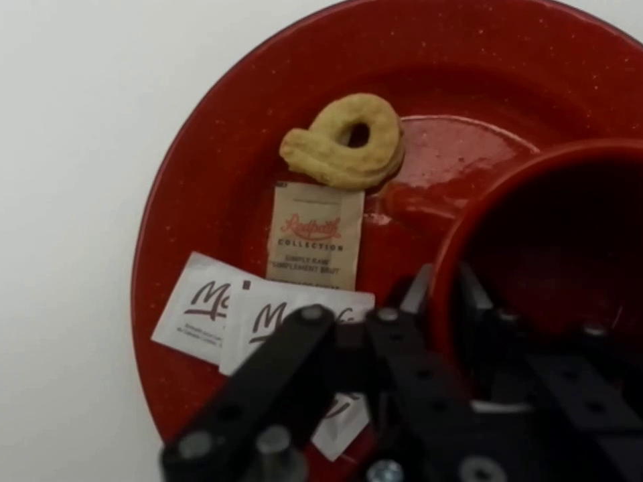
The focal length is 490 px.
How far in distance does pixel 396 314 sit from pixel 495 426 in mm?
49

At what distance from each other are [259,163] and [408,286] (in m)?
0.101

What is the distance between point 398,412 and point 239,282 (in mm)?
139

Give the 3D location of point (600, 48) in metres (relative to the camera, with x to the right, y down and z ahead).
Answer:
(0.114, -0.079, 0.196)

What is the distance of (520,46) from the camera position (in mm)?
205

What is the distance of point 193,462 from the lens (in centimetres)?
8.0

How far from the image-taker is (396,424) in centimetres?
9.5

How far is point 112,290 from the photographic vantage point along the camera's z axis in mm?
247

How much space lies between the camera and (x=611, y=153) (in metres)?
0.132

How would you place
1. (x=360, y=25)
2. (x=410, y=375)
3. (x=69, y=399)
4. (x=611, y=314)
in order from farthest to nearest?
(x=69, y=399) → (x=360, y=25) → (x=611, y=314) → (x=410, y=375)

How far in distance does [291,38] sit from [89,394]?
19.3cm

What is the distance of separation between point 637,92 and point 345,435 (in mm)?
180

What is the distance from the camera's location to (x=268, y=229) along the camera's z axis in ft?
0.762

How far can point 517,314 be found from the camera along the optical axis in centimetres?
12.8

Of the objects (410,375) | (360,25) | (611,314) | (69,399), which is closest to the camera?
(410,375)

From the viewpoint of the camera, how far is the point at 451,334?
0.121 meters

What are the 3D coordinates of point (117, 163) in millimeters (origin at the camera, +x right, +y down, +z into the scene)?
(-102, -39, 252)

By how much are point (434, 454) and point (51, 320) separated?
231 mm

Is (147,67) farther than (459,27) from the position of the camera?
Yes

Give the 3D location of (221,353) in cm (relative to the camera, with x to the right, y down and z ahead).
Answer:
(-4.3, 4.9, 21.6)

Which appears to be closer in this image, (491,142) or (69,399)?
(491,142)

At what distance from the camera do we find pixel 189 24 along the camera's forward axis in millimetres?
253

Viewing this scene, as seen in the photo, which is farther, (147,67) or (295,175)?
(147,67)
